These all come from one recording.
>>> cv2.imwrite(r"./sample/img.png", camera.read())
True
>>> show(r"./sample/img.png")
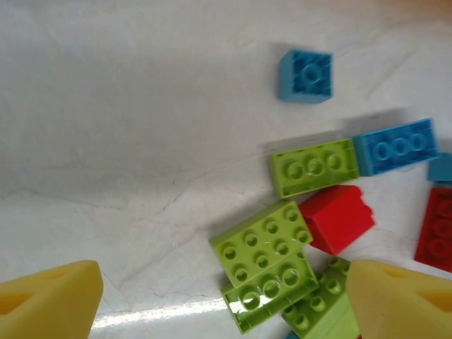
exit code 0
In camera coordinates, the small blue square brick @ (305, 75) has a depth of 7.6 inches.
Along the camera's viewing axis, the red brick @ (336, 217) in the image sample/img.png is 7.1 inches out.
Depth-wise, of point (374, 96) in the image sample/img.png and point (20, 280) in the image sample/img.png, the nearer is point (20, 280) in the image sample/img.png.
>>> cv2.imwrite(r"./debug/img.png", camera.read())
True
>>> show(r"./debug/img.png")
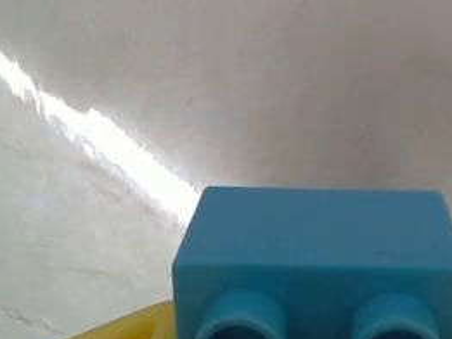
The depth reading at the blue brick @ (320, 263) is 2.8 inches.
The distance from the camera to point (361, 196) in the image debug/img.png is 3.4 inches.
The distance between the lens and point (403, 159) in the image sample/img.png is 8.2 inches.
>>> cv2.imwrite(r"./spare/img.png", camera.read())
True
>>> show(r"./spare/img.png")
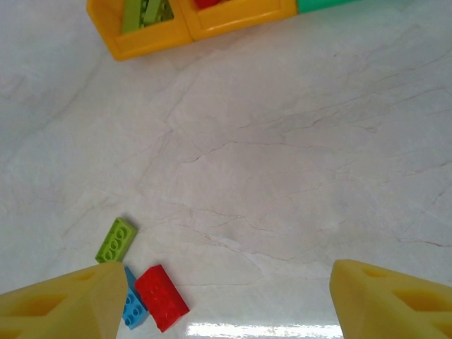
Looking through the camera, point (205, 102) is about 13.3 inches away.
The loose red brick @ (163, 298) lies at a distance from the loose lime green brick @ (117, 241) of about 3.9 inches.
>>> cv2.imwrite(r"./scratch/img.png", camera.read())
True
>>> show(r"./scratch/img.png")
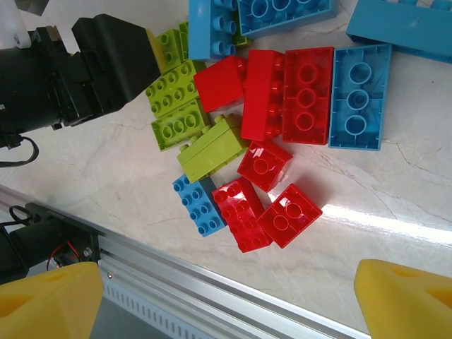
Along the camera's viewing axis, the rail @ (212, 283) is 12.2 inches out.
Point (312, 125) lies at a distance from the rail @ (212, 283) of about 8.3 inches.
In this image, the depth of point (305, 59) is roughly 7.3 inches.
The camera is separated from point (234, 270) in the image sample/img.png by 6.9 inches.
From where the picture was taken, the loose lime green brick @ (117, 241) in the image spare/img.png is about 13.8 inches away.
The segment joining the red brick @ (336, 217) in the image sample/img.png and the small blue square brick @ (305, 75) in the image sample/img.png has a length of 3.9 inches.
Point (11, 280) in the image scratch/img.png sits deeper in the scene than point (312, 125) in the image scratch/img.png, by 7.1 inches.
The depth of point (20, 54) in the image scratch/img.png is 7.0 inches.
